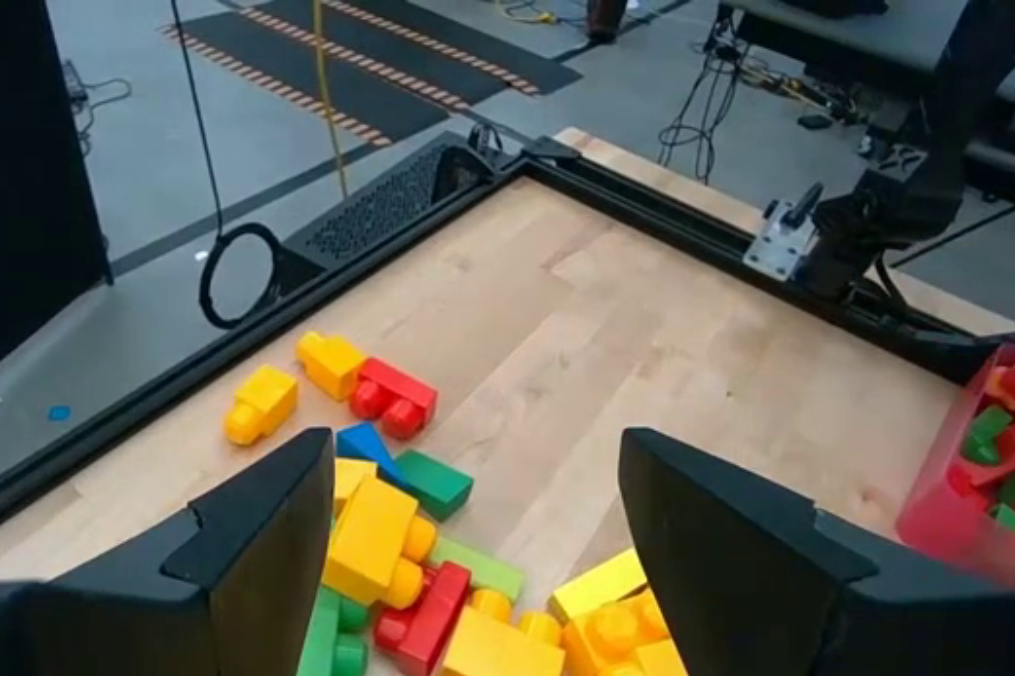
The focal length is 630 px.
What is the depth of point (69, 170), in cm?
146.6
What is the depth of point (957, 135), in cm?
55.0
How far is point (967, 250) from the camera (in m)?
2.373
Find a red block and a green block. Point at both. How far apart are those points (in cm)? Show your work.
Red block: at (410, 632), depth: about 35.4 cm
Green block: at (441, 486), depth: about 44.0 cm
Offset in the image plane: about 6.8 cm
Depth offset = 44.0 - 35.4 = 8.6 cm
Straight-line distance = sqrt(offset in the image plane^2 + depth offset^2) = sqrt(6.8^2 + 8.6^2) = 11.0 cm
